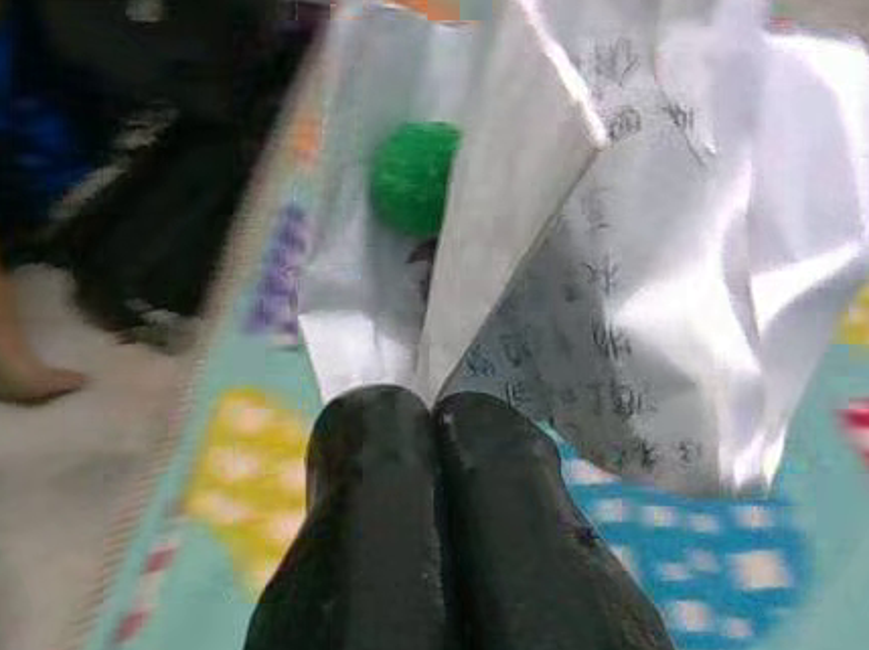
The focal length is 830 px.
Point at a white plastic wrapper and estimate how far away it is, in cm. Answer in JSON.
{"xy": [675, 169], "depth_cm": 10.7}
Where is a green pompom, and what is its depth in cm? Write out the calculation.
Pixel: (414, 158)
Endpoints: (399, 230), (422, 121)
Size in the image = sqrt((422 - 399)^2 + (230 - 121)^2) = 111 px
True size: about 1.8 cm
Depth = focal length * true size / size in the image = 830 * 1.8 / 111 = 13.5 cm
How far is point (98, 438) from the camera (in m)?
0.978
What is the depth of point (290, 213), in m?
0.555
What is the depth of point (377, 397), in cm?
9.4
